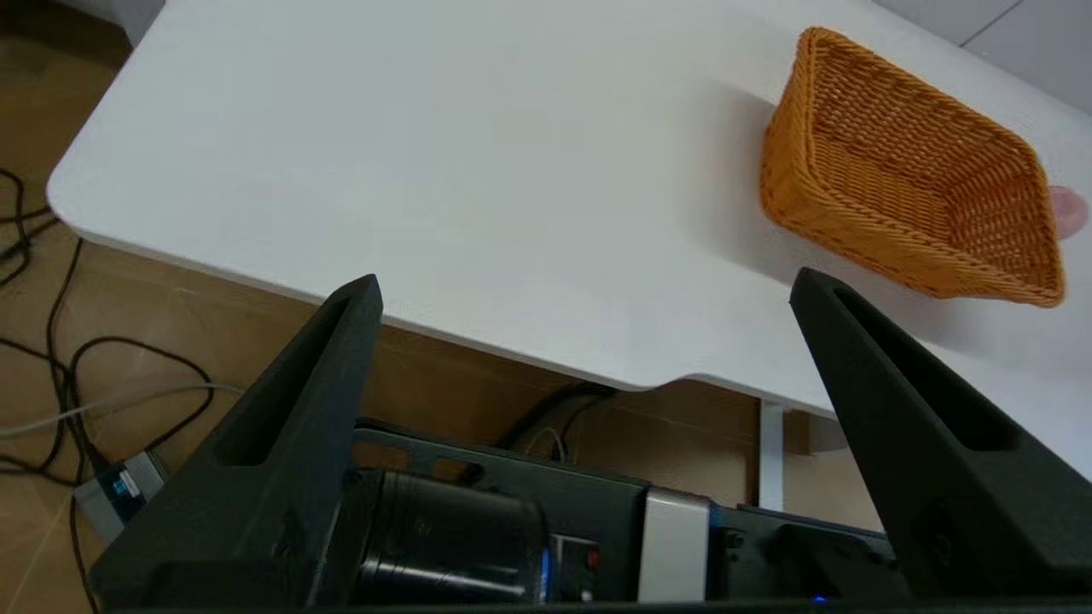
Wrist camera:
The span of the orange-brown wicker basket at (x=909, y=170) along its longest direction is 11 in.
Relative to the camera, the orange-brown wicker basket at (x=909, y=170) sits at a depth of 22 in.
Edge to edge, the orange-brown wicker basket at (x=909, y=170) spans 7 in.
